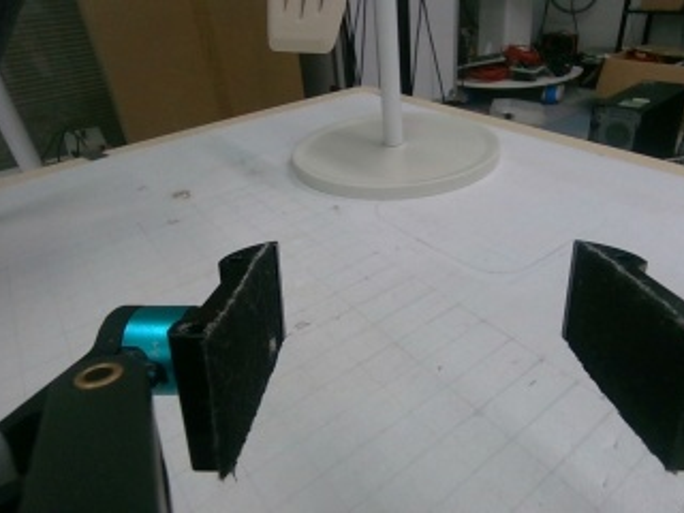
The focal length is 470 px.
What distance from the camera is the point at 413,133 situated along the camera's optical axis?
1.634ft

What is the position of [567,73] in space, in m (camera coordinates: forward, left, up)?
(2.856, -1.444, 1.170)

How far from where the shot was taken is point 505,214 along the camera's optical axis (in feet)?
1.156

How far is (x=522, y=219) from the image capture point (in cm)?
34.3

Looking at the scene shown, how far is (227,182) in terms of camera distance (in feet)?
1.512

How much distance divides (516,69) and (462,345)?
304.4cm

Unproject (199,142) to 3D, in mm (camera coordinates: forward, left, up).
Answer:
(578, 171, 139)

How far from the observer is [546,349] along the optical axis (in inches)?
9.13

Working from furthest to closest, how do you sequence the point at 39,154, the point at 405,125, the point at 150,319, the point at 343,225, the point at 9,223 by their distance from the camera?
the point at 39,154
the point at 405,125
the point at 9,223
the point at 343,225
the point at 150,319

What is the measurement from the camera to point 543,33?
10.526ft

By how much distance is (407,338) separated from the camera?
9.86 inches

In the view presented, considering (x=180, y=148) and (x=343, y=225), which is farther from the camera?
(x=180, y=148)

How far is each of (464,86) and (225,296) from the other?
303.8 cm

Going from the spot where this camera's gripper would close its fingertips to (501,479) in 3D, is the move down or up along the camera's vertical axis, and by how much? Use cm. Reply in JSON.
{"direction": "down", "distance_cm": 8.2}

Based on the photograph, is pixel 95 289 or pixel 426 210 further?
pixel 426 210

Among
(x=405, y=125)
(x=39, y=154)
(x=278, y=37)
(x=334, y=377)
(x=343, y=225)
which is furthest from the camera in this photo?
(x=39, y=154)

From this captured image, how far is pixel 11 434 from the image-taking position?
0.210ft

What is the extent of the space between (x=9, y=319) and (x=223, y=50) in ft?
6.013

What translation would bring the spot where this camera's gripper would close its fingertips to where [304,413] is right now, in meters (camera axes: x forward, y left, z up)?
(0.107, 0.034, -0.067)

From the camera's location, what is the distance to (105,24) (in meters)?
1.679

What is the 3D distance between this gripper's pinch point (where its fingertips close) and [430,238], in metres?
0.229

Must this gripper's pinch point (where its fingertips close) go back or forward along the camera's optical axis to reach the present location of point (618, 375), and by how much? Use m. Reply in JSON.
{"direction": "back", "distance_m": 0.029}

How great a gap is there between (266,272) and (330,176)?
1.092 feet

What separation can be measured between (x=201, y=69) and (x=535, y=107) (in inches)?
77.33

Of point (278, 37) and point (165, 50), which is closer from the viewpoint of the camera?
point (278, 37)

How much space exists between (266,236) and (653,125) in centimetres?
165.8

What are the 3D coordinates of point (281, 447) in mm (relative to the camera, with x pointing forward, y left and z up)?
(205, 26, -83)
